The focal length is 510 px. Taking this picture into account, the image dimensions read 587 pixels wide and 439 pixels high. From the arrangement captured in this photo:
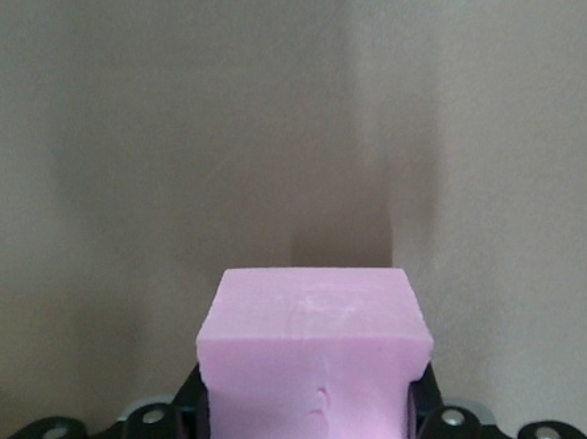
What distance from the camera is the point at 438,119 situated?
0.19 metres

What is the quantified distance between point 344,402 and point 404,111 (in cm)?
10.8

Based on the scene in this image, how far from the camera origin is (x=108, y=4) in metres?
0.19

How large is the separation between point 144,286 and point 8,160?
70mm

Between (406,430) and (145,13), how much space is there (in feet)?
0.54

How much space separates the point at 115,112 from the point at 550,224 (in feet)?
0.56

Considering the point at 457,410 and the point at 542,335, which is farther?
the point at 542,335

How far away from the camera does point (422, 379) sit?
13.4 cm

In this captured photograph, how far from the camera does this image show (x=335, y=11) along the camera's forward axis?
183mm

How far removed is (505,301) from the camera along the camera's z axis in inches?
7.74

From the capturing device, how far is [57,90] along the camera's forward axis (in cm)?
19.9

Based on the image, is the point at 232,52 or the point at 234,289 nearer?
the point at 234,289

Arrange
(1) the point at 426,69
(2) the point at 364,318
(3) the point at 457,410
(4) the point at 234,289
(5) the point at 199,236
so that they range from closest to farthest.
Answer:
1. (3) the point at 457,410
2. (2) the point at 364,318
3. (4) the point at 234,289
4. (1) the point at 426,69
5. (5) the point at 199,236

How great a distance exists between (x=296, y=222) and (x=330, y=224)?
13mm

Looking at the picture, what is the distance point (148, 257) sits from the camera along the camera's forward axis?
0.680 ft

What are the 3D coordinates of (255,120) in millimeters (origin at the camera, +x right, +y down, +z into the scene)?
(-14, -37, 193)

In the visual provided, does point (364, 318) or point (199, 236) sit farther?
point (199, 236)

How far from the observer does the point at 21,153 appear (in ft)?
0.67

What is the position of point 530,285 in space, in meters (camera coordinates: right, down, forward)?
(0.094, 0.026, 0.194)

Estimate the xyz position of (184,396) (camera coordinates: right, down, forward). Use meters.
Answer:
(-0.027, 0.044, 0.134)

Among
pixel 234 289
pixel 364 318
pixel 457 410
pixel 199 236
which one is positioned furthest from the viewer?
pixel 199 236

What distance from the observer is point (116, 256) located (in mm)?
208

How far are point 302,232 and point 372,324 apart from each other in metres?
0.07
